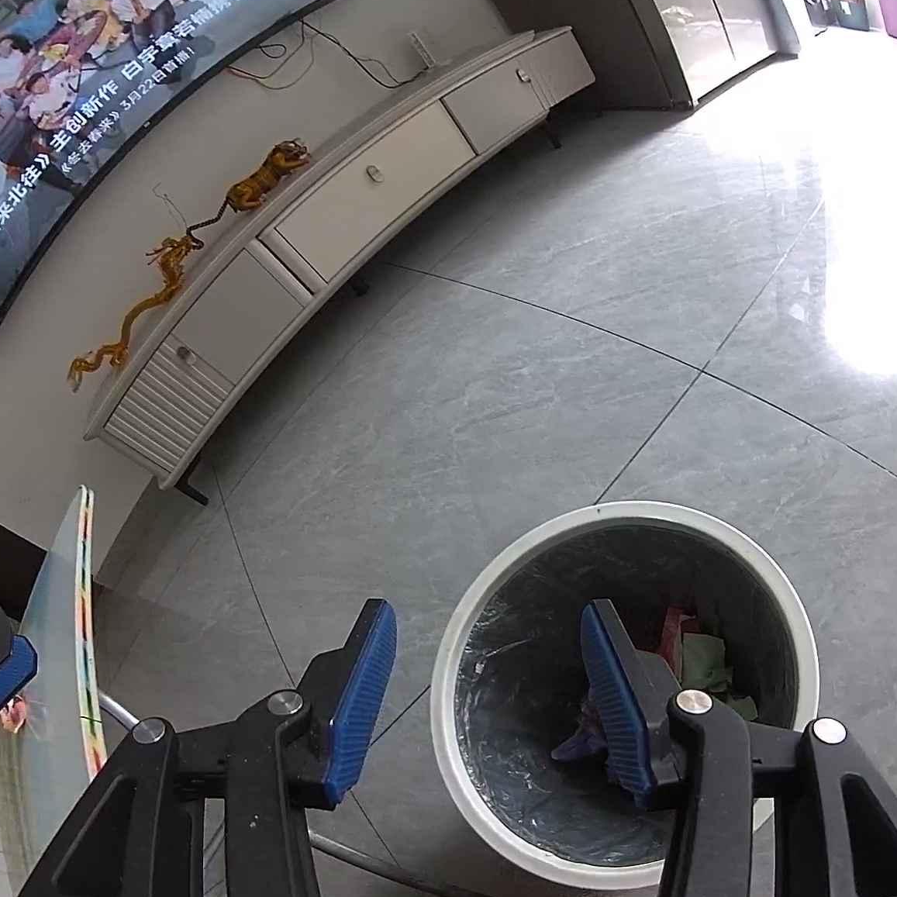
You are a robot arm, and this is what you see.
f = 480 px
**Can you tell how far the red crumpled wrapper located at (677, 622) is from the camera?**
Looks like 408 mm.

